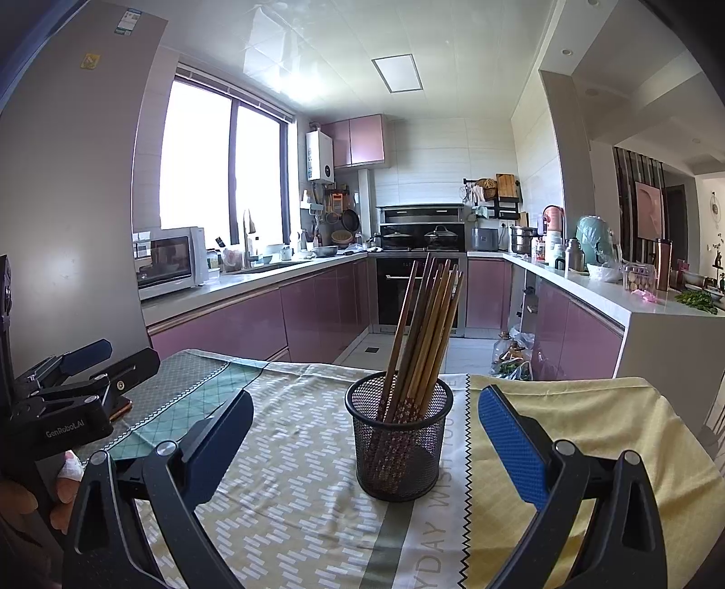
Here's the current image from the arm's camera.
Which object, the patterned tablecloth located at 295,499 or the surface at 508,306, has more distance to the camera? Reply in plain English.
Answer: When the patterned tablecloth located at 295,499 and the surface at 508,306 are compared by camera distance, the farther is the surface at 508,306.
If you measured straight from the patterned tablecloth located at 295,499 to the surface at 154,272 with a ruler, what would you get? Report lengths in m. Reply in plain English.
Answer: The patterned tablecloth located at 295,499 and the surface at 154,272 are 1.00 m apart.
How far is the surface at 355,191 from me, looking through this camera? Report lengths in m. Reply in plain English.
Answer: The depth of the surface at 355,191 is 2.95 m.
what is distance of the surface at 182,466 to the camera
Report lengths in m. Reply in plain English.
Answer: The camera is separated from the surface at 182,466 by 0.06 m.
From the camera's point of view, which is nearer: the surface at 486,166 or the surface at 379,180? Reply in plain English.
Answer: Of the surface at 486,166 and the surface at 379,180, the lower depth value goes to the surface at 486,166.
